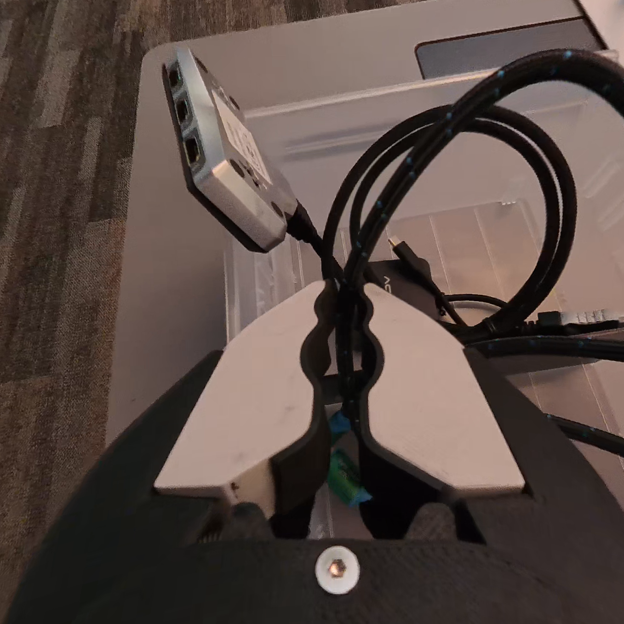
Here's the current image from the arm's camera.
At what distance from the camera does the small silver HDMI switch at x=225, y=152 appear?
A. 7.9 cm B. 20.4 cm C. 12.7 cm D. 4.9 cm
C
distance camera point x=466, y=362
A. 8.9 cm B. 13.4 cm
A
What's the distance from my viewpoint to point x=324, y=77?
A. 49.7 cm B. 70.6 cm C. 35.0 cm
C
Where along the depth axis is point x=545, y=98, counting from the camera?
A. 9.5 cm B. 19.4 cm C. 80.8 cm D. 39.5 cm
B
